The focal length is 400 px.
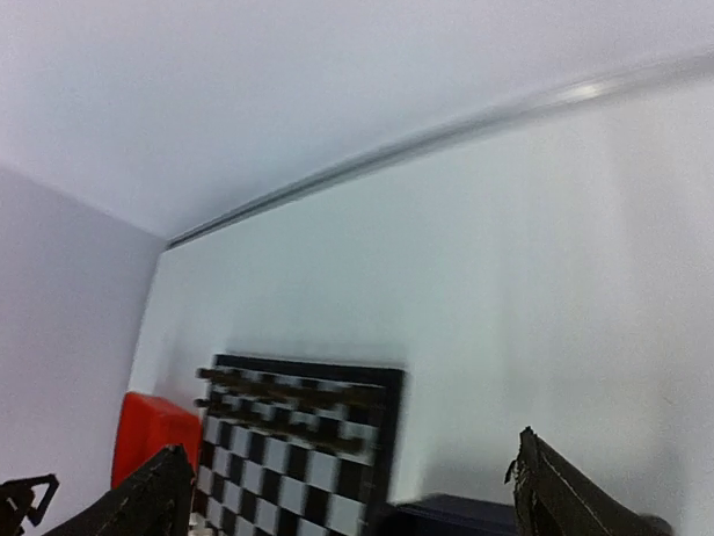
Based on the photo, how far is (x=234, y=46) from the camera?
32.8 centimetres

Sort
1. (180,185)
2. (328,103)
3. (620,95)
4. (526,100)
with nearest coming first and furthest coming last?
(620,95) < (526,100) < (328,103) < (180,185)

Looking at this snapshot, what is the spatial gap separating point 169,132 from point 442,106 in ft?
1.133

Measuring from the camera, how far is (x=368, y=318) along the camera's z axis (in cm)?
35.6

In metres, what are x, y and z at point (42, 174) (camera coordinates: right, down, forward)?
(-0.612, -0.182, 0.594)

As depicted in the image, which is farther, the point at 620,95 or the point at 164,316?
the point at 164,316

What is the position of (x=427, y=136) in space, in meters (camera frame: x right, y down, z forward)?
(0.075, -0.140, 0.406)

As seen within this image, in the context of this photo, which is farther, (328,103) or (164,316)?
(164,316)

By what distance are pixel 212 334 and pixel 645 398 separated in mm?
511

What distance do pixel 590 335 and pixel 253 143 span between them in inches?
16.90

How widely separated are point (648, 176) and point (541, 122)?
0.108m

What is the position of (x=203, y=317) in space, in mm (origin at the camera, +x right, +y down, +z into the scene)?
(-232, 74, 569)

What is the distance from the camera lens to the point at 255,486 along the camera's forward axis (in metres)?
0.351

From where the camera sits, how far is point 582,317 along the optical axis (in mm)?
233

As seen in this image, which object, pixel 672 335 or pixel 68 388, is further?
pixel 68 388

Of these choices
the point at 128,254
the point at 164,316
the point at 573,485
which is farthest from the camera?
the point at 128,254

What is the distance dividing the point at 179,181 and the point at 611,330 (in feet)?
1.992

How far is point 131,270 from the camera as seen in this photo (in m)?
0.772

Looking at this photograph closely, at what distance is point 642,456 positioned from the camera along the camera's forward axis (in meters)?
0.175

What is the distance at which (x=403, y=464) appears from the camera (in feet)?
0.915

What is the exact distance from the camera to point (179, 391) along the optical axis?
0.548 metres

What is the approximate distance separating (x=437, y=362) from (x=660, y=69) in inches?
12.66

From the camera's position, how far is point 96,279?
708 millimetres
